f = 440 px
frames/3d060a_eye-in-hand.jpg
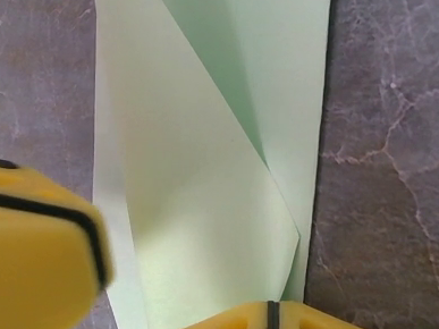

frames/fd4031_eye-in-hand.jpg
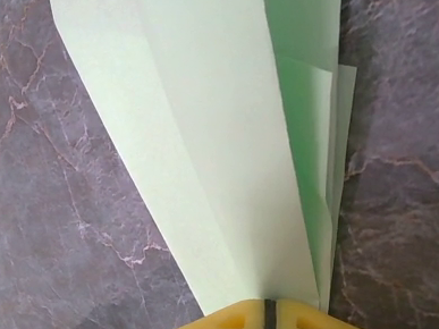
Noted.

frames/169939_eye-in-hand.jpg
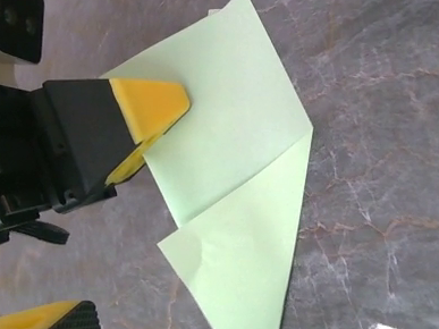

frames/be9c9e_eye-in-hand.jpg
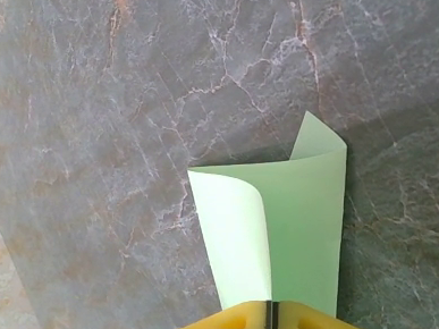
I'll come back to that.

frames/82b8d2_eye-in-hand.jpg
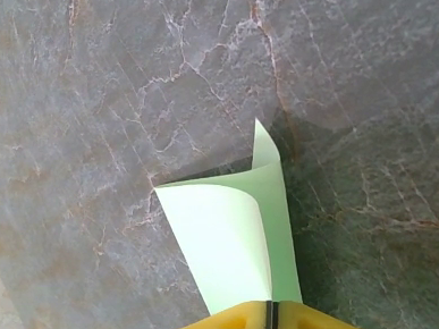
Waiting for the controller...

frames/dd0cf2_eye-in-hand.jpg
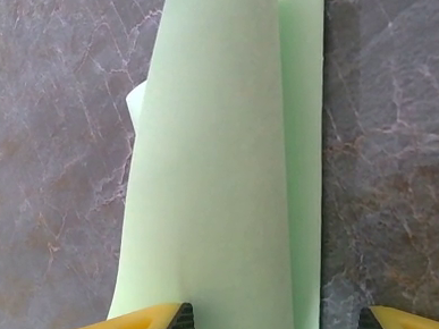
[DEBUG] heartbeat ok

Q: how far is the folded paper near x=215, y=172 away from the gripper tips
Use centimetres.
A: ~3.5 cm.
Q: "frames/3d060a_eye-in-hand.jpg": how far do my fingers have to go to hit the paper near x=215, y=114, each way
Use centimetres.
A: Left by 1.4 cm, up by 3.7 cm, forward by 2.6 cm.
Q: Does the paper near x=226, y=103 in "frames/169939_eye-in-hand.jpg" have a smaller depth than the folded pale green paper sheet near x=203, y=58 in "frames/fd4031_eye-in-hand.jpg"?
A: No.
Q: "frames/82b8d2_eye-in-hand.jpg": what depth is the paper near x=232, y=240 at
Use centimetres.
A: ~13.2 cm.
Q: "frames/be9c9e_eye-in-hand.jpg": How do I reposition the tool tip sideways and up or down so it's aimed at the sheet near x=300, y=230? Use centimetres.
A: Right by 0.6 cm, up by 0.6 cm.
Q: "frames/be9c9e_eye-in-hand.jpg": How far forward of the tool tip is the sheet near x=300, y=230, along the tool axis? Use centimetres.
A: ~2.6 cm.
